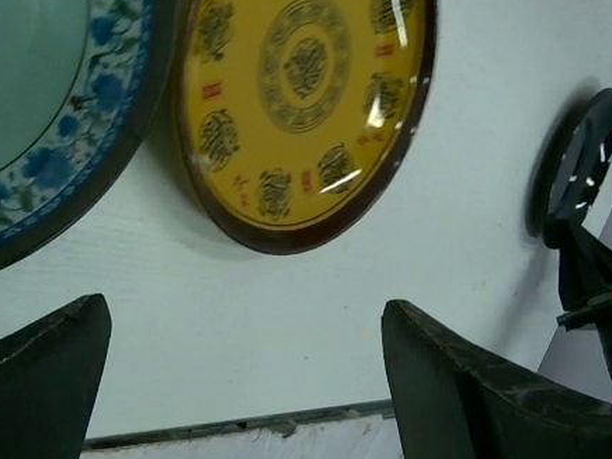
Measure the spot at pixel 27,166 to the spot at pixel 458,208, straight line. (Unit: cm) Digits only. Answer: 30.3
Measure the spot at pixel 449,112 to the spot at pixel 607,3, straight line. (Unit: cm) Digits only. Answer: 23.6
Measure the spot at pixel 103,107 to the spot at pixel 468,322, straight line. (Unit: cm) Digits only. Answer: 40.9
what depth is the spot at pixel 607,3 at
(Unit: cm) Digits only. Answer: 47.1
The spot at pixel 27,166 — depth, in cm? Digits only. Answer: 15.6
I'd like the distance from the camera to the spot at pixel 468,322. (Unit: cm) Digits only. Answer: 49.7
